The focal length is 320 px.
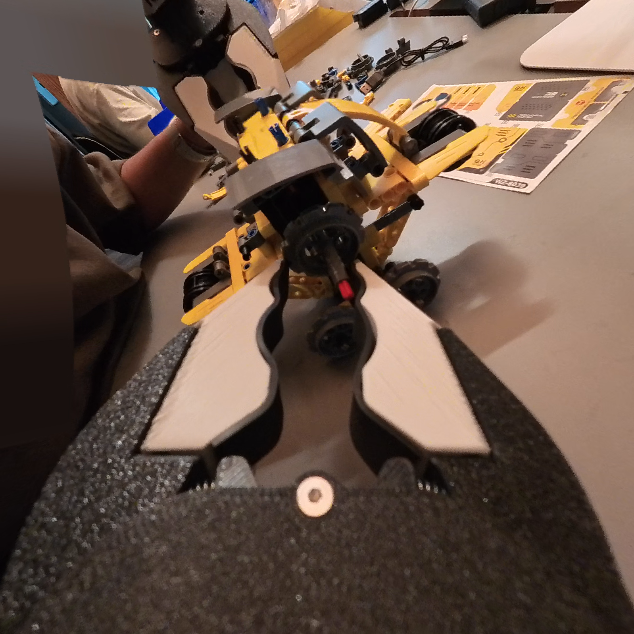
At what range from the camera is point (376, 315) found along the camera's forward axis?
0.327 feet

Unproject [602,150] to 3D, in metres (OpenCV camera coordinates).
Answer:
(0.183, -0.108, 0.194)

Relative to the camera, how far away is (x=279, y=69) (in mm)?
218

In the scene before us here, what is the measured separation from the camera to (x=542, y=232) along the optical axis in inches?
7.33

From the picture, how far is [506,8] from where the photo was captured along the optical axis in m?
0.349

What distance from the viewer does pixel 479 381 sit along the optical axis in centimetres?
7.8

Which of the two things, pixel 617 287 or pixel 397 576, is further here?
pixel 617 287

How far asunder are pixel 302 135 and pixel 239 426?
0.120 meters

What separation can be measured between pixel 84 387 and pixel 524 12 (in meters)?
0.630

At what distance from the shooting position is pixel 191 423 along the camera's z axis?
0.070 m

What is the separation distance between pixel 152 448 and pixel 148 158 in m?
0.426

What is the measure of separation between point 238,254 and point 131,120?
1.265 m

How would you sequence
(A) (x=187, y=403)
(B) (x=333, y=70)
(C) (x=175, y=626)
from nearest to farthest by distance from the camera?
(C) (x=175, y=626)
(A) (x=187, y=403)
(B) (x=333, y=70)

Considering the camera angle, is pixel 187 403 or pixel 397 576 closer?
pixel 397 576

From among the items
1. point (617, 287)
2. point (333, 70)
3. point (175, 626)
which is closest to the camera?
point (175, 626)

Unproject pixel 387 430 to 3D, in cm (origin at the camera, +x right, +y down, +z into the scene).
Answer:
(1.5, 2.4, 7.0)

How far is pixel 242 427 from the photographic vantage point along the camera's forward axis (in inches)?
2.70

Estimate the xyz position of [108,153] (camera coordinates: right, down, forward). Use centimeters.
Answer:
(-81.0, -64.2, 120.9)

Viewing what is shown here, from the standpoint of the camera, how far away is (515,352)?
16.0 cm

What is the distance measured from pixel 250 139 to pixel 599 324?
189mm

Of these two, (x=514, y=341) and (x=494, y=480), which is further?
(x=514, y=341)

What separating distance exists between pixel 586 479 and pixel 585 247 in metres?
0.117

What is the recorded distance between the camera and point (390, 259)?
234mm
